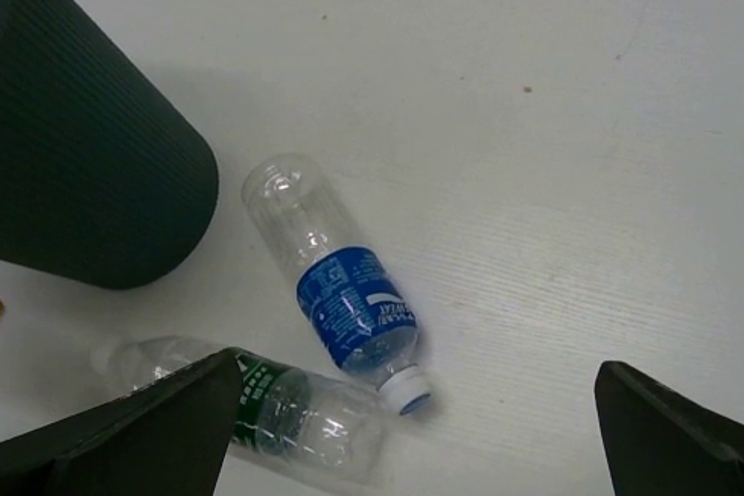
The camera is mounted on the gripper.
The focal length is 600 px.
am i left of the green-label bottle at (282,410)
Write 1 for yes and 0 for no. 0
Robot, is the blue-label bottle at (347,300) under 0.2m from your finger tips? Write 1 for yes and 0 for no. 0
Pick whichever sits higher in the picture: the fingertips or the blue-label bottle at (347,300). the blue-label bottle at (347,300)
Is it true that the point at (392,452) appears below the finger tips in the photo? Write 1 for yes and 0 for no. 1
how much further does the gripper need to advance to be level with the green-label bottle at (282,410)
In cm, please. 11.0cm
